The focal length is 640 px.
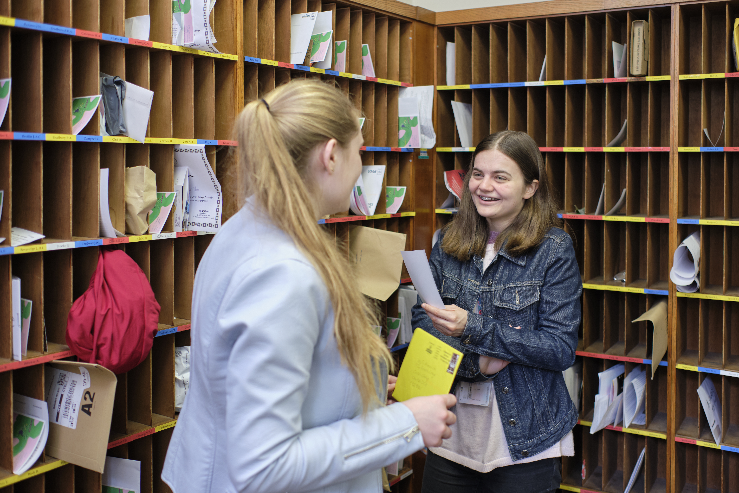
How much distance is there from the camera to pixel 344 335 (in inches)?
41.3

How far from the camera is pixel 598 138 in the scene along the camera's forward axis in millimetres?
3002

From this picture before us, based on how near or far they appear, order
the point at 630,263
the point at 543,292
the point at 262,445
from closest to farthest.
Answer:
the point at 262,445, the point at 543,292, the point at 630,263

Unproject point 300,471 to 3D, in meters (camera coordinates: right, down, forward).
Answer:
(-0.10, 0.34, 0.97)

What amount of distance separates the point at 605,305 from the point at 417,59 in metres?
1.39

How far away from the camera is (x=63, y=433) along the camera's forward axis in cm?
173

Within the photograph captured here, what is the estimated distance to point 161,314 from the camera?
2.03 m

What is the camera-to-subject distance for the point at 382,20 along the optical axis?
2807 mm

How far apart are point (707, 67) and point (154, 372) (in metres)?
2.44

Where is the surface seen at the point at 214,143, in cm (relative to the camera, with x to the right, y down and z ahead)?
(-49, -33, 204)

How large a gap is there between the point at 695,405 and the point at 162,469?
93.3 inches

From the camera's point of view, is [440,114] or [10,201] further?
[440,114]

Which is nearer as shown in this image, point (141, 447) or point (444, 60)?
point (141, 447)

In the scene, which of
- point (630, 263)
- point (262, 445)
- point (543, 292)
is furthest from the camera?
point (630, 263)

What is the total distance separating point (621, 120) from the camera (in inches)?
117

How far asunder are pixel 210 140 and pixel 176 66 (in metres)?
0.27

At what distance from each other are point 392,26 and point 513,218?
1.26 m

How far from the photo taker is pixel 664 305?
267cm

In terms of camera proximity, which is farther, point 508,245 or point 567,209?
point 567,209

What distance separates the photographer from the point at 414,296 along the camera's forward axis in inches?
112

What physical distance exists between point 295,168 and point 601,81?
6.65 ft

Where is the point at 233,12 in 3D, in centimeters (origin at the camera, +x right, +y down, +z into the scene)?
(-44, -76, 209)

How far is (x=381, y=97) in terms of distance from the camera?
9.27 feet
